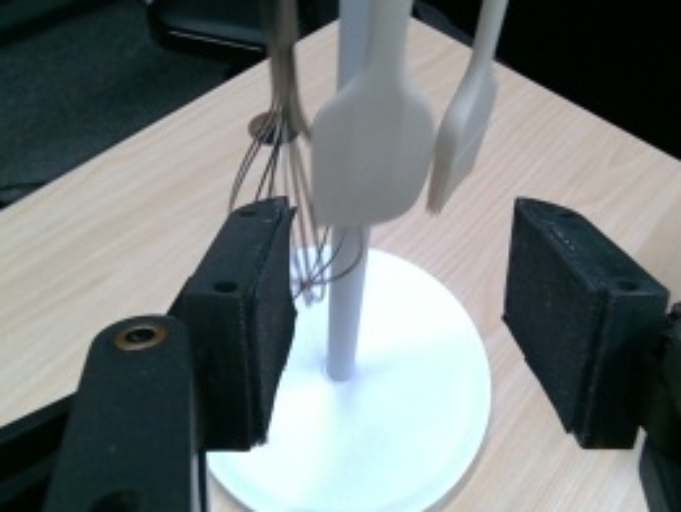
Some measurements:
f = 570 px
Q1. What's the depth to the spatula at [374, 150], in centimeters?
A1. roughly 18.4 centimeters

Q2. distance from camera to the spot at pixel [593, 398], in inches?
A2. roughly 3.3 inches

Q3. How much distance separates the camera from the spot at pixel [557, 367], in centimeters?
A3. roughly 9.2 centimeters

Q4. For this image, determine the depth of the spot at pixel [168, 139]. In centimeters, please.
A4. roughly 53.0 centimeters

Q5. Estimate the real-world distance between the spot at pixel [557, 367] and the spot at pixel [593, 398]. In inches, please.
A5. roughly 0.4 inches

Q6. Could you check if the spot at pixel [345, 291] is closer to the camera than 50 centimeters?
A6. yes

